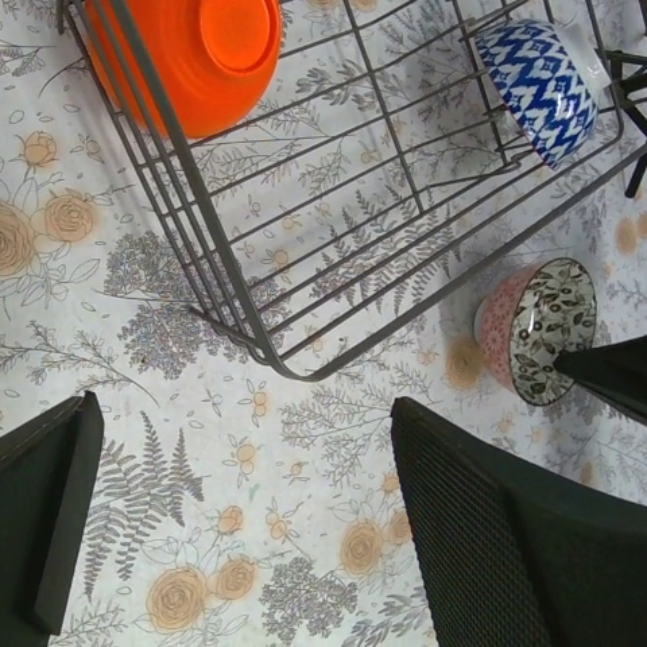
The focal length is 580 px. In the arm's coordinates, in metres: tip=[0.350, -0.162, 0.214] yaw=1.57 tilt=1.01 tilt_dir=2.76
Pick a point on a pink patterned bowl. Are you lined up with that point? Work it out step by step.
Pink patterned bowl: pixel (535, 317)
Going straight down, the gripper lands at: (63, 371)
Offset right in the picture ≈ 0.370 m
Offset up in the picture ≈ 0.040 m
Picture right, in the arm's axes = (cos(yaw), sin(yaw)) = (cos(1.57), sin(1.57)) = (0.001, 1.000)
Picture up, in the arm's axes = (-sin(yaw), cos(yaw)) = (-1.000, 0.001)
Move = offset right * picture right + offset up * picture up = 0.370 * (0.001, 1.000) + 0.040 * (-1.000, 0.001) = (-0.040, 0.370) m
Goal = tip + move = (0.350, -0.162) + (-0.040, 0.370) = (0.310, 0.208) m
Length of the move = sqrt((-0.040)^2 + 0.370^2) = 0.372 m
Lined up (within 0.02 m)? 0.372 >= 0.02, so no
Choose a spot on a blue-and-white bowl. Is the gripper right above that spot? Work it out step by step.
Blue-and-white bowl: pixel (539, 59)
Going straight down, the gripper lands at: (63, 371)
Offset right in the picture ≈ 0.278 m
Offset up in the picture ≈ 0.204 m
Picture right, in the arm's axes = (cos(yaw), sin(yaw)) = (cos(1.57), sin(1.57)) = (0.001, 1.000)
Picture up, in the arm's axes = (-sin(yaw), cos(yaw)) = (-1.000, 0.001)
Move = offset right * picture right + offset up * picture up = 0.278 * (0.001, 1.000) + 0.204 * (-1.000, 0.001) = (-0.204, 0.278) m
Goal = tip + move = (0.350, -0.162) + (-0.204, 0.278) = (0.146, 0.116) m
Length of the move = sqrt((-0.204)^2 + 0.278^2) = 0.345 m
Lined up (within 0.02 m)? 0.345 >= 0.02, so no
